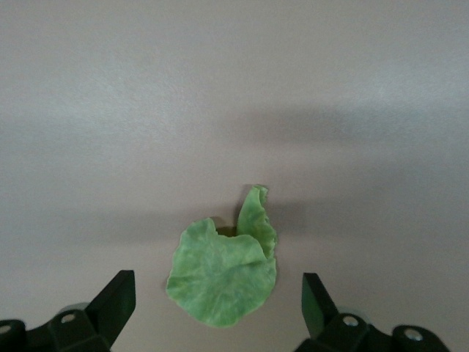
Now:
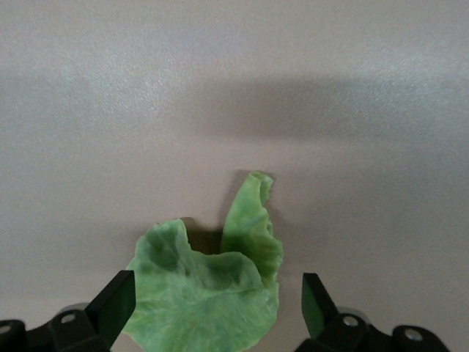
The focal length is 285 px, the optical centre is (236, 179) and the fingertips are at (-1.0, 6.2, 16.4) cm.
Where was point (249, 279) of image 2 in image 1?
[256, 254]
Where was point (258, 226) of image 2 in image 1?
[259, 219]
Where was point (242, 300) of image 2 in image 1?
[252, 271]
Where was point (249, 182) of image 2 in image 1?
[252, 191]
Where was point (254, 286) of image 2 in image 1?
[259, 258]
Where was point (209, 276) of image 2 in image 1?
[230, 254]
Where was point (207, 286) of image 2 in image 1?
[228, 261]
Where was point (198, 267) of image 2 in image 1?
[222, 248]
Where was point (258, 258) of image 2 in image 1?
[261, 240]
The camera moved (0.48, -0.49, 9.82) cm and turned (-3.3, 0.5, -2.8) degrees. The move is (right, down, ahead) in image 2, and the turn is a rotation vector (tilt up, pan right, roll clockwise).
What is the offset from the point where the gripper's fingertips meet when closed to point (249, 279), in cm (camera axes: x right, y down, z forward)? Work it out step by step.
Same point in image 1: (256, 254)
Lens distortion: small
Without the rotation = (256, 254) rotated by (3.3, -0.5, 2.8) degrees = (250, 237)
Shift in y = 237 - 279 = -42 px
Pixels from centre = 237 - 179 = 58 px
Depth = (focal length × move down - pixels from centre × move ahead) / shift = (285 × (-0.49) - 58 × 9.82) / (-42) = (-139.65 - 569.56) / (-42) = -709.21 / (-42) = 16.9 cm
Right of the camera = (x - centre x) × depth / focal length = (249 - 236) × 16.9 / 285 = 0.8 cm
Down from the camera = (y - centre y) × depth / focal length = (279 - 179) × 16.9 / 285 = 5.9 cm
From the fingertips = (right, down, depth) - fingertips = (0.8, 5.9, 16.9) - (-1.0, 6.2, 16.4) = (1.8, -0.3, 0.5) cm
Between the fingers? yes
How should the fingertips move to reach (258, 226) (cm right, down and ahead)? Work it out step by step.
Same point in image 1: (259, 219)
Lens distortion: small
Without the rotation = (259, 219) rotated by (3.3, -0.5, 2.8) degrees = (255, 203)
Shift in y = 203 - 226 = -23 px
Pixels from centre = 203 - 179 = 24 px
Depth = (focal length × move down - pixels from centre × move ahead) / shift = (285 × (-0.49) - 24 × 9.82) / (-23) = (-139.65 - 235.68) / (-23) = -375.33 / (-23) = 16.3 cm
Right of the camera = (x - centre x) × depth / focal length = (258 - 236) × 16.3 / 285 = 1.3 cm
Down from the camera = (y - centre y) × depth / focal length = (226 - 179) × 16.3 / 285 = 2.7 cm
From the fingertips = (right, down, depth) - fingertips = (1.3, 2.7, 16.3) - (-1.0, 6.2, 16.4) = (2.3, -3.5, -0.1) cm
Between the fingers? no
